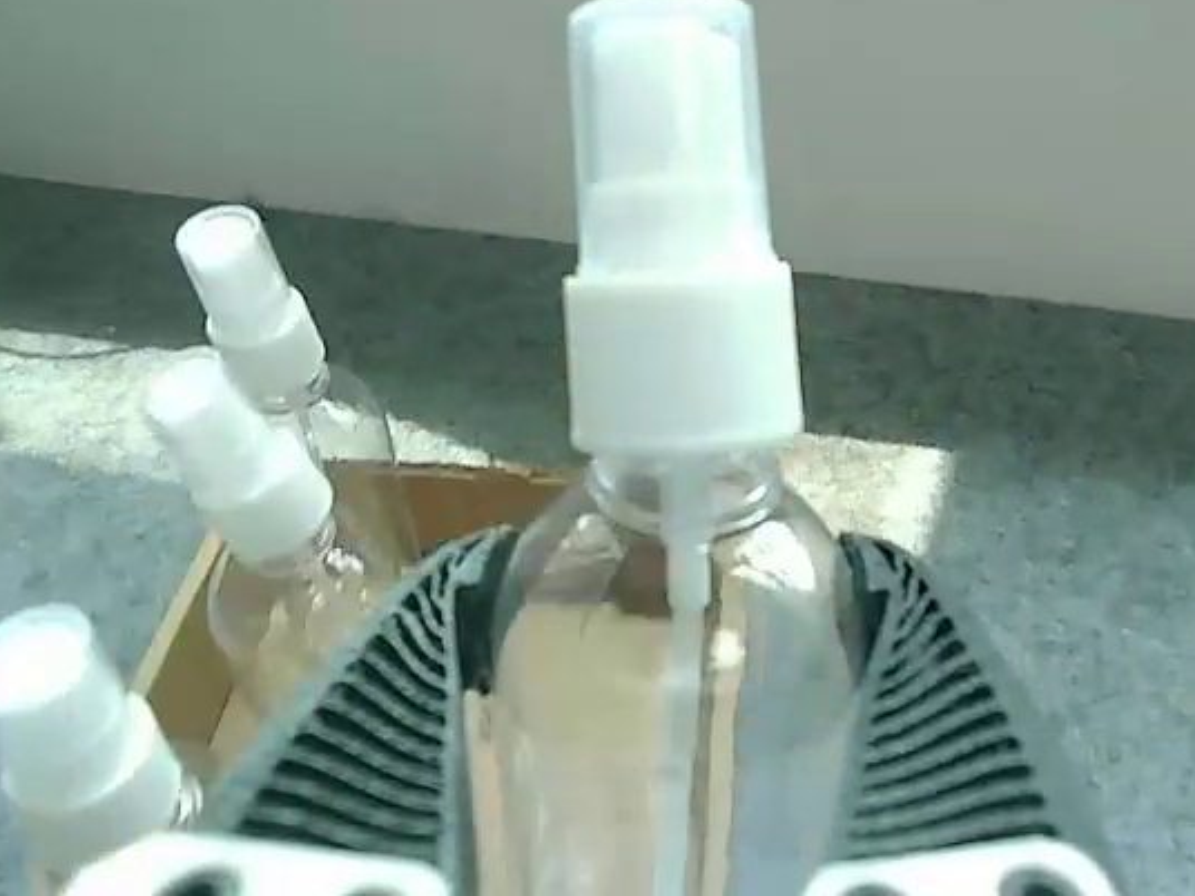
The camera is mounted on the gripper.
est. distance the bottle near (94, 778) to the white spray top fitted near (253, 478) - 5.9 cm.
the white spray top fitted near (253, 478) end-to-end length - 4.4 cm.
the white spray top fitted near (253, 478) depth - 19.6 cm.
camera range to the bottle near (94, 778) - 15.5 cm.
